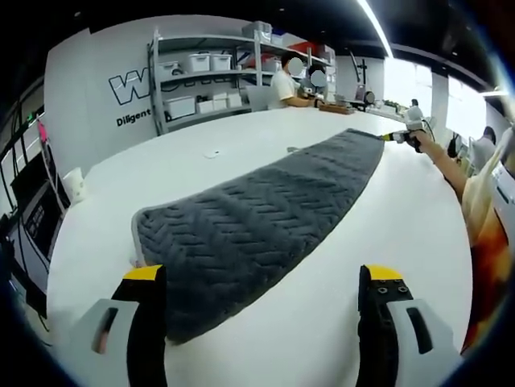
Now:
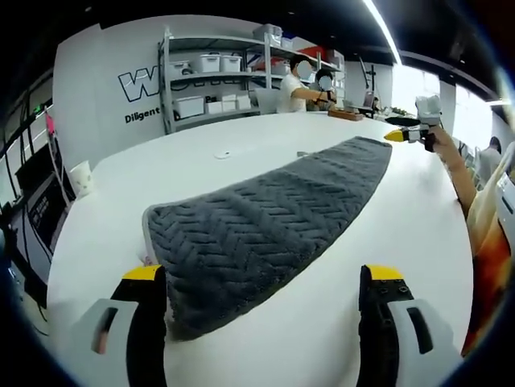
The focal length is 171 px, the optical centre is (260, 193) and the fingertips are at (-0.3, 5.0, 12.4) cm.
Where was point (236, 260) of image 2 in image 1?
[223, 261]
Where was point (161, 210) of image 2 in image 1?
[150, 213]
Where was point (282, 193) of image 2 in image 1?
[271, 190]
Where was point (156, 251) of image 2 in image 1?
[145, 255]
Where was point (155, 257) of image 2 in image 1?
[144, 261]
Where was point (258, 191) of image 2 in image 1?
[247, 189]
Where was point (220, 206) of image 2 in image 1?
[208, 207]
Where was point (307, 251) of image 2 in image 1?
[297, 249]
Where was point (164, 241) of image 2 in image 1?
[153, 244]
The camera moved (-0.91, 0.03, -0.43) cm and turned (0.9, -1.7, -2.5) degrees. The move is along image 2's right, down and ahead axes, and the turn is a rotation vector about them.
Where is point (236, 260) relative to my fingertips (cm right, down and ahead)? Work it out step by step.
Match in image 1: (223, 261)
Lens distortion: small
Corrected for the turn = (223, 261) rotated by (-0.9, 1.7, 2.5) degrees = (225, 262)
Shift in x = 225 - 236 = -11 px
Pixels from centre = 225 - 260 = -35 px
Depth = (focal length × move right - pixels from centre × move ahead) / shift = (171 × (-0.91) - (-35) × (-0.43)) / (-11) = (-155.61 - 15.05) / (-11) = -170.66 / (-11) = 15.5 cm
Right of the camera ≈ -2.4 cm
Down from the camera ≈ 6.5 cm
From the fingertips = (right, down, depth) - fingertips = (-2.4, 6.5, 15.5) - (-0.3, 5.0, 12.4) = (-2.1, 1.5, 3.1) cm
Between the fingers? no
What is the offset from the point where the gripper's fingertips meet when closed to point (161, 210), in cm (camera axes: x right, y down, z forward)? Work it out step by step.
Match in image 1: (150, 213)
Lens distortion: too large to triangulate
Depth ≈ 19.4 cm
Right of the camera ≈ -12.8 cm
Down from the camera ≈ 2.2 cm
From the fingertips = (right, down, depth) - fingertips = (-12.8, 2.2, 19.4) - (-0.3, 5.0, 12.4) = (-12.5, -2.8, 7.0) cm
Between the fingers? no
